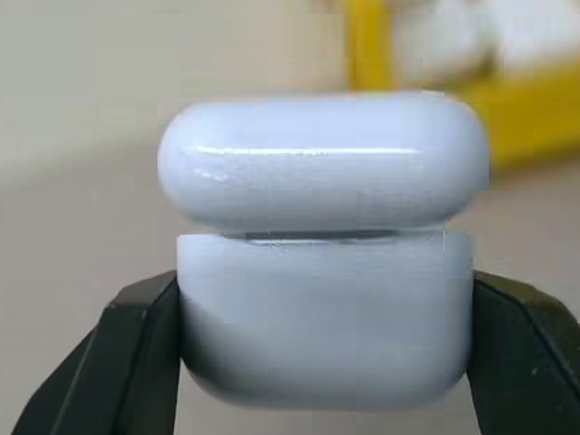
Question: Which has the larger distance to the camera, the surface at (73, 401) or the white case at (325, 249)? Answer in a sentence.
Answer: The white case at (325, 249) lies farther out.

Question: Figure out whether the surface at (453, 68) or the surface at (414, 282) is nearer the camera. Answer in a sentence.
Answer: That would be the surface at (414, 282).

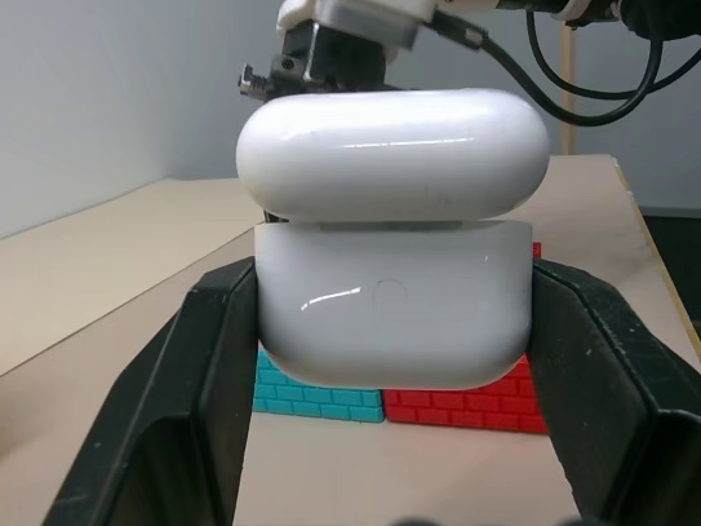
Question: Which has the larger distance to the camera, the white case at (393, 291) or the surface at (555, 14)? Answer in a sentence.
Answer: The surface at (555, 14) lies farther out.

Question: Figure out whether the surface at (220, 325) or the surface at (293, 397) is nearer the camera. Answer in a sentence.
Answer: That would be the surface at (220, 325).

